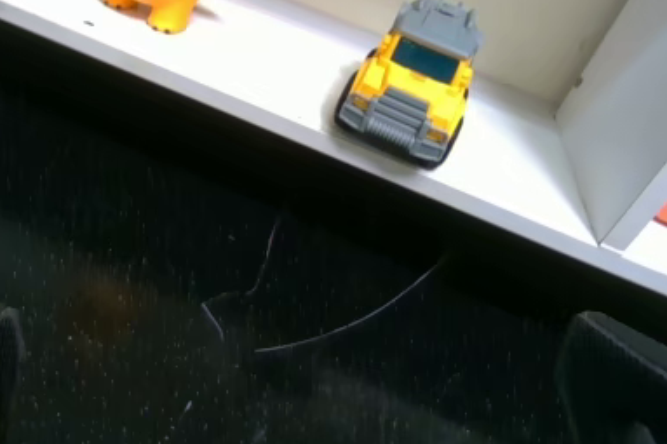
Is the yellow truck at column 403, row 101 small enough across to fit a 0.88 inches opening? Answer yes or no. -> No.
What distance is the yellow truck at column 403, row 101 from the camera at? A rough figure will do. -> Its depth is about 11 inches.
